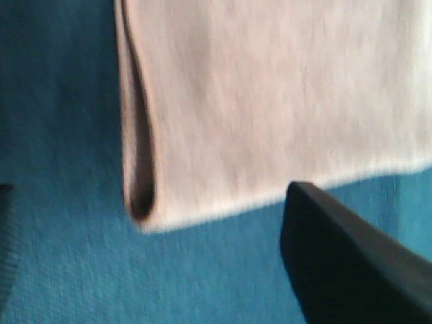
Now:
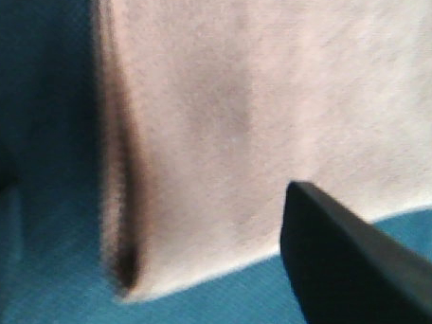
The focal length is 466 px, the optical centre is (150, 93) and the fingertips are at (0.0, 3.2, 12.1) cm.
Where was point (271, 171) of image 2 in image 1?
[255, 136]
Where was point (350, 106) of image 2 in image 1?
[321, 84]
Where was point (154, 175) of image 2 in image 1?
[162, 135]
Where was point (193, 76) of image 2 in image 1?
[191, 56]
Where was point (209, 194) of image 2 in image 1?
[207, 152]
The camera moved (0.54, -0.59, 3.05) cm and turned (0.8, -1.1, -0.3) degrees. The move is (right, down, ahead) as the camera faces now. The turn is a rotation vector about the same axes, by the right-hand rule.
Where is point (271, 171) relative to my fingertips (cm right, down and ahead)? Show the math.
Match in image 1: (255, 136)
Lens distortion: small
Corrected for the turn = (255, 136) rotated by (-0.8, 1.1, 0.3) degrees = (264, 143)
Parallax in y = 143 - 171 = -28 px
Pixels from centre = 143 - 93 = 50 px
Depth = (focal length × move down - pixels from centre × move ahead) / parallax = (466 × (-0.59) - 50 × 3.05) / (-28) = (-274.94 - 152.5) / (-28) = -427.44 / (-28) = 15.3 cm
Right of the camera = (x - centre x) × depth / focal length = (271 - 150) × 15.3 / 466 = 4.0 cm
Down from the camera = (y - centre y) × depth / focal length = (171 - 93) × 15.3 / 466 = 2.6 cm
From the fingertips = (right, down, depth) - fingertips = (4.0, 2.6, 15.3) - (0.0, 3.2, 12.1) = (4.0, -0.6, 3.2) cm
If I closed now, would that point be between the fingertips? no
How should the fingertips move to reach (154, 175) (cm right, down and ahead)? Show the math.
Match in image 1: (162, 135)
Lens distortion: small
Corrected for the turn = (162, 135) rotated by (-0.8, 1.1, 0.3) degrees = (171, 142)
Parallax in y = 142 - 175 = -33 px
Pixels from centre = 142 - 93 = 49 px
Depth = (focal length × move down - pixels from centre × move ahead) / parallax = (466 × (-0.59) - 49 × 3.05) / (-33) = (-274.94 - 149.45) / (-33) = -424.39 / (-33) = 12.9 cm
Right of the camera = (x - centre x) × depth / focal length = (154 - 150) × 12.9 / 466 = 0.1 cm
Down from the camera = (y - centre y) × depth / focal length = (175 - 93) × 12.9 / 466 = 2.3 cm
From the fingertips = (right, down, depth) - fingertips = (0.1, 2.3, 12.9) - (0.0, 3.2, 12.1) = (0.1, -0.9, 0.8) cm
If I closed now, would that point be between the fingertips? maybe
